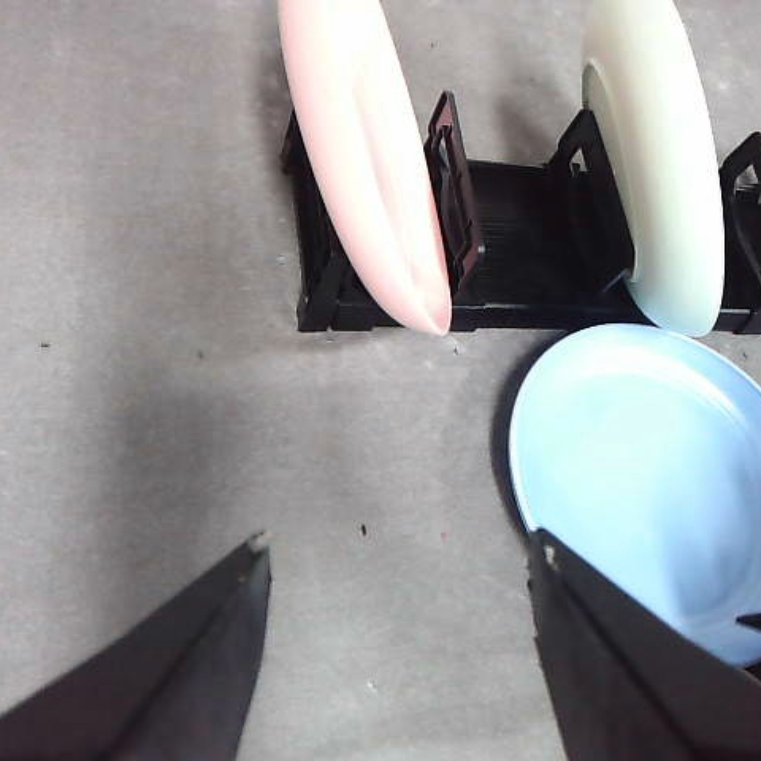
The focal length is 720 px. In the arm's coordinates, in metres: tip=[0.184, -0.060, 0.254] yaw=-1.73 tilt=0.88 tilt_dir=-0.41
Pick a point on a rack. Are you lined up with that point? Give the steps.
Rack: pixel (517, 254)
Where the gripper would land if lowered straight down: (252, 684)
Offset right in the picture ≈ 0.141 m
Offset up in the picture ≈ 0.253 m
Picture right, in the arm's axes = (cos(yaw), sin(yaw)) = (cos(-1.73), sin(-1.73)) = (-0.159, -0.987)
Picture up, in the arm's axes = (-sin(yaw), cos(yaw)) = (0.987, -0.159)
Move = offset right * picture right + offset up * picture up = 0.141 * (-0.159, -0.987) + 0.253 * (0.987, -0.159) = (0.227, -0.179) m
Goal = tip + move = (0.184, -0.060) + (0.227, -0.179) = (0.411, -0.239) m
Distance to move = sqrt(0.227^2 + (-0.179)^2) = 0.289 m
Lined up (within 0.02 m)? 0.289 >= 0.02, so no
